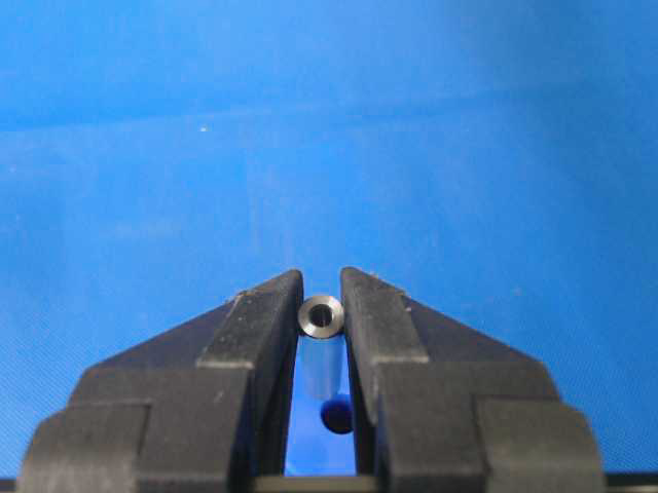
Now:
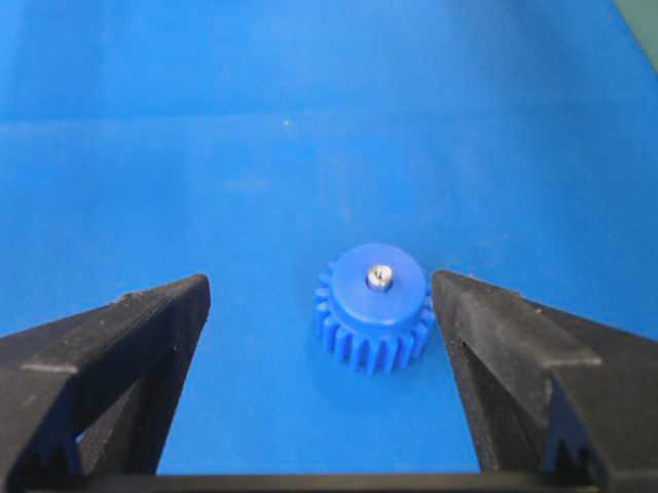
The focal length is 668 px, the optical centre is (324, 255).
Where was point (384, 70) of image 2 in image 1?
[335, 44]
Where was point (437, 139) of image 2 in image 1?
[412, 143]
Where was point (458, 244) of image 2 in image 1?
[448, 304]
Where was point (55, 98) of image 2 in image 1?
out of view
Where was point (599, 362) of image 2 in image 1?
on the gripper
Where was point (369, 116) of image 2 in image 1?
[318, 114]
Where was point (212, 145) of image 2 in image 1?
[100, 169]
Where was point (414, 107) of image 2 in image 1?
[379, 97]
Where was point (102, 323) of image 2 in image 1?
on the gripper
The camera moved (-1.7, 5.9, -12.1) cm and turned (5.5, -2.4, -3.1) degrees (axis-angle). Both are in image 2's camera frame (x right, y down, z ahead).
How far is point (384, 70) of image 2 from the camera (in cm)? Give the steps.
In image 1: (335, 44)
Lens distortion: small
Without the rotation = (335, 44) rotated by (-5.5, 2.4, 3.1) degrees = (372, 114)
Parallax in y = 114 - 70 = 44 px
Pixels from centre = 114 - 255 = -141 px
Depth = (focal length * move down - pixels from centre * move ahead) / parallax = (668 * 5.9 - (-141) * (-12.1)) / 44 = (3941.2 - 1706.1) / 44 = 2235.1 / 44 = 50.8 cm
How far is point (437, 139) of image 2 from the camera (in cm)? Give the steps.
In image 1: (412, 143)
Lens distortion: small
Without the rotation = (412, 143) rotated by (-5.5, 2.4, 3.1) degrees = (444, 213)
Parallax in y = 213 - 139 = 74 px
Pixels from centre = 213 - 255 = -42 px
Depth = (focal length * move down - pixels from centre * move ahead) / parallax = (668 * 5.9 - (-42) * (-12.1)) / 74 = (3941.2 - 508.2) / 74 = 3433 / 74 = 46.4 cm
